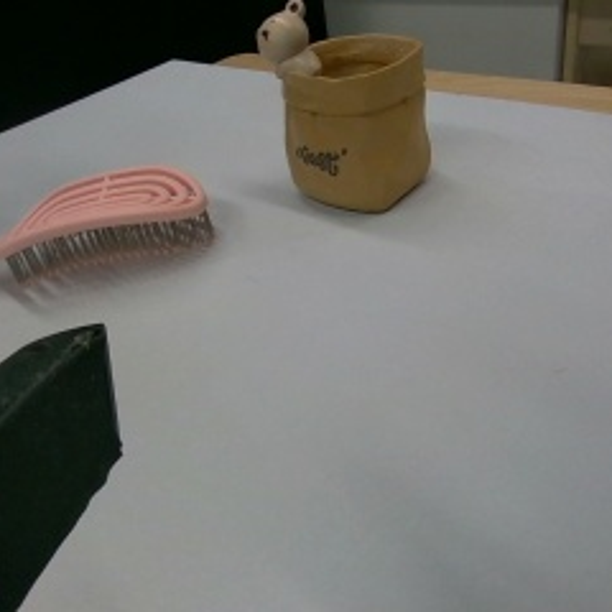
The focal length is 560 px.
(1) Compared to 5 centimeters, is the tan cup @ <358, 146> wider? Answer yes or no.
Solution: Yes
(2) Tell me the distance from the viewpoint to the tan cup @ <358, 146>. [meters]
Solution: 0.287 meters
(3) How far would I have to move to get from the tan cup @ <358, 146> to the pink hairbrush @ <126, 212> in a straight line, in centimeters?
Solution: 12.6 centimeters
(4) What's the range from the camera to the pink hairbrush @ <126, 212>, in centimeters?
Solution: 29.0 centimeters
